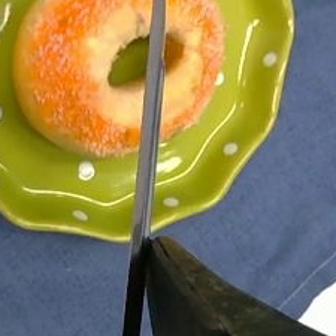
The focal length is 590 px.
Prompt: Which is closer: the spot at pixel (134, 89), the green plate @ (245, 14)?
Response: spot at pixel (134, 89)

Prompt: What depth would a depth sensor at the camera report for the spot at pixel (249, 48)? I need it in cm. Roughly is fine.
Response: 31

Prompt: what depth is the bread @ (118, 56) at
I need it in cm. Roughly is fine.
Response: 25

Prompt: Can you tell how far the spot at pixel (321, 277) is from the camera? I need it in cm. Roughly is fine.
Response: 35

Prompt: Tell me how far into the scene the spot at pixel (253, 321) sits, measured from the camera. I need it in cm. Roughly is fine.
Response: 9

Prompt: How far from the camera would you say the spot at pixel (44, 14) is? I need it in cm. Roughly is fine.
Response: 23

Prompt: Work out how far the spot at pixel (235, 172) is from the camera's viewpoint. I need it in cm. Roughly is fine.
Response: 30

